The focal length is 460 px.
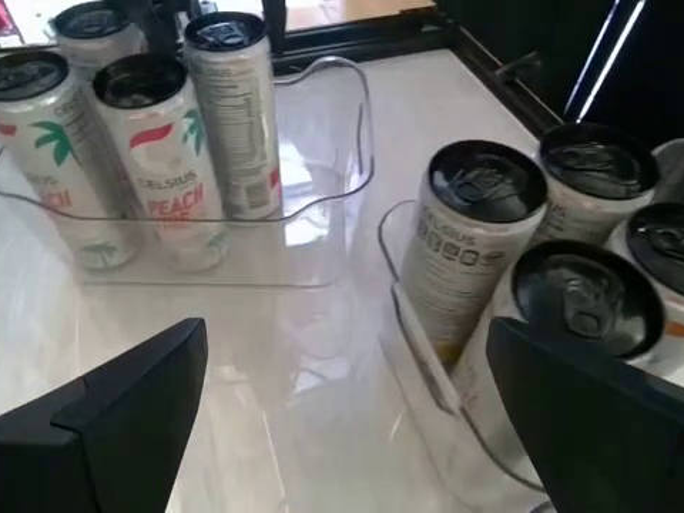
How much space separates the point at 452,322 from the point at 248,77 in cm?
19.1

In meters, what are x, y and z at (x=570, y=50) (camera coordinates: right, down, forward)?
(0.461, -0.418, 0.967)

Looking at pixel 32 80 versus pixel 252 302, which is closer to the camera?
pixel 32 80

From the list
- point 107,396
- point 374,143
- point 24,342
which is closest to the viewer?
point 107,396

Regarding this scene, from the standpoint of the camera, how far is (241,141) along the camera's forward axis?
12.42 inches

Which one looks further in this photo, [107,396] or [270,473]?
[270,473]

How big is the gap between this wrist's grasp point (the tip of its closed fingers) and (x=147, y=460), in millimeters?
52

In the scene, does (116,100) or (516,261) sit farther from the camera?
(116,100)

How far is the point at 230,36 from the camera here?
0.910ft

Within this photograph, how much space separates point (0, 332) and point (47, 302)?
3.8 cm

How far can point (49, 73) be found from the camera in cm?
26.5

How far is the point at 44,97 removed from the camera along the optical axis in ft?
0.834

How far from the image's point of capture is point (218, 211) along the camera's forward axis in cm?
34.4

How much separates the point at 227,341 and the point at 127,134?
6.33 inches

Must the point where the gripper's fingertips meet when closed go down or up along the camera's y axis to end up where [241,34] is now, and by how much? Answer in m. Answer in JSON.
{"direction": "up", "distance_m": 0.155}

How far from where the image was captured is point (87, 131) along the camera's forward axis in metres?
0.290

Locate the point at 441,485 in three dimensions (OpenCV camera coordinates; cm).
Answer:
(6.0, 14.1, 28.7)

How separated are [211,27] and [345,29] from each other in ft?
1.227

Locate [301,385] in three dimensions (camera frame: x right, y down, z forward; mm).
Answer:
(-29, 90, 321)

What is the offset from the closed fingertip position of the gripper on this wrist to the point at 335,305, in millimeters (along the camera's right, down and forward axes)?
(-8, 20, 255)

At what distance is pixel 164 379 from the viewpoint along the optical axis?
80mm

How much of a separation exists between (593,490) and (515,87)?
0.541m

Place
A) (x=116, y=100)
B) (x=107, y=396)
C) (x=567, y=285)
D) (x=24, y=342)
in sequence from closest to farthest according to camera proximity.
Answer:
(x=107, y=396), (x=567, y=285), (x=116, y=100), (x=24, y=342)

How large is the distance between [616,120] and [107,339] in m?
1.049

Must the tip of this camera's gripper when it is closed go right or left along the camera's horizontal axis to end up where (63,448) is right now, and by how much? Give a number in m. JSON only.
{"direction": "left", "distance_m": 0.035}

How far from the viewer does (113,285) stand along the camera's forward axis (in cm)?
36.2

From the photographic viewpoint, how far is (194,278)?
372 millimetres
